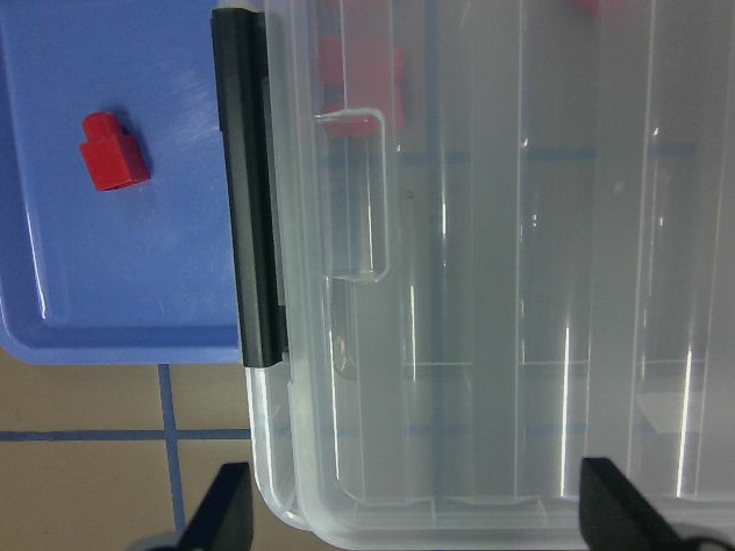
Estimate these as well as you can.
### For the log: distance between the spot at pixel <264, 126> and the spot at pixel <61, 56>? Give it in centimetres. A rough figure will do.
27 cm

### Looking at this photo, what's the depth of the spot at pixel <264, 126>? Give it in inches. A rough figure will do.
10 in

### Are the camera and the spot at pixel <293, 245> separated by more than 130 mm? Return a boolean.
true

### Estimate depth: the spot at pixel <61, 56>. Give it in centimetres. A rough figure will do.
42 cm

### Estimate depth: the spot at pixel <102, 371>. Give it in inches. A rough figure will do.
19 in

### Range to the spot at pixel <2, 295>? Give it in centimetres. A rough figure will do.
43 cm

